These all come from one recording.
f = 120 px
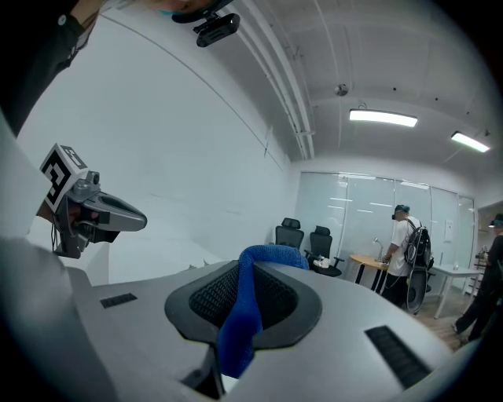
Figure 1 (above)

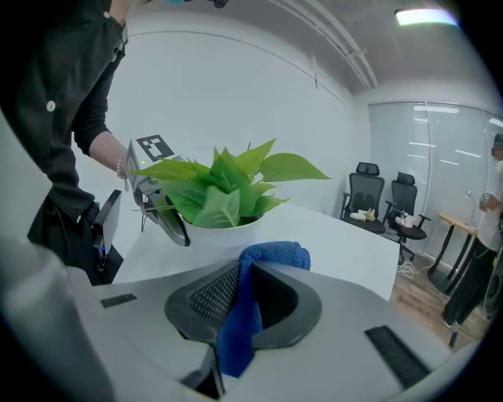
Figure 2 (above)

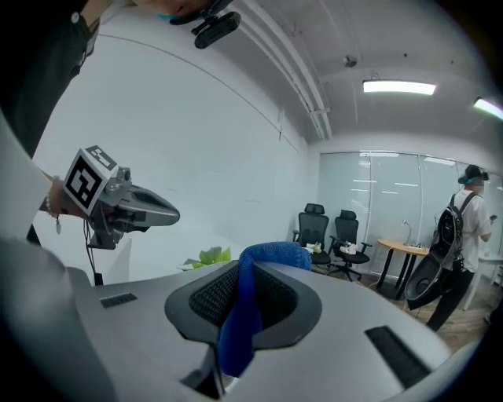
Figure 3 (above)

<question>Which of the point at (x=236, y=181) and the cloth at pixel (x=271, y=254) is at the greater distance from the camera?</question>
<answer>The point at (x=236, y=181).</answer>
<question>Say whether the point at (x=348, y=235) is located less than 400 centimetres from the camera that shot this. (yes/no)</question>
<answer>Yes.</answer>
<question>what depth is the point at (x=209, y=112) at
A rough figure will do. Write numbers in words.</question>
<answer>Eighty-two centimetres.</answer>
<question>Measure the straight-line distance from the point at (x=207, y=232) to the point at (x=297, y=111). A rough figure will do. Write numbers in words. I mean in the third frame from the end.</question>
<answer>Two hundred twelve centimetres.</answer>
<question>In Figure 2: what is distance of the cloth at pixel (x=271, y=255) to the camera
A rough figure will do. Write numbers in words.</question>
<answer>Ten centimetres.</answer>
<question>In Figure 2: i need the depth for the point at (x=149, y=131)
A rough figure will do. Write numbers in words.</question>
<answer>Fifty-four centimetres.</answer>
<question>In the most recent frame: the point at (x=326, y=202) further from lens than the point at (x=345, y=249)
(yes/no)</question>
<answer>Yes.</answer>
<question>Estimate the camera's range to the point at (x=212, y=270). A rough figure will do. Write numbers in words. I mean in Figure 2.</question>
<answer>Eight centimetres.</answer>
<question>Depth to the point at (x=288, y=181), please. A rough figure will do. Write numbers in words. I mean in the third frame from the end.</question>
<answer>Two hundred eighty-one centimetres.</answer>
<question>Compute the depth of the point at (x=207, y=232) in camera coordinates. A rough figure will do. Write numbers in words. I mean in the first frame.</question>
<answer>One hundred seven centimetres.</answer>
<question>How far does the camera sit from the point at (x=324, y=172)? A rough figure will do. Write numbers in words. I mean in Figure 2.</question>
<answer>One hundred thirty-six centimetres.</answer>
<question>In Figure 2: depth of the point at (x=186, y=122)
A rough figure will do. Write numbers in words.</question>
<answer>Sixty-three centimetres.</answer>
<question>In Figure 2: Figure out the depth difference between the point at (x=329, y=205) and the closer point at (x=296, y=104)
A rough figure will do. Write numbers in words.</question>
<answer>Sixty-six centimetres.</answer>
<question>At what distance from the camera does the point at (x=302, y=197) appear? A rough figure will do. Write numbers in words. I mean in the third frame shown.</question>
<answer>Two hundred forty-five centimetres.</answer>
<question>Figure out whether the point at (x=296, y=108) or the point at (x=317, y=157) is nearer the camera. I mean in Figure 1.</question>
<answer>The point at (x=296, y=108).</answer>
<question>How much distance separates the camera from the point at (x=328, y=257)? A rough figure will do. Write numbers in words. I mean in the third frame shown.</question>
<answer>One hundred thirty-nine centimetres.</answer>
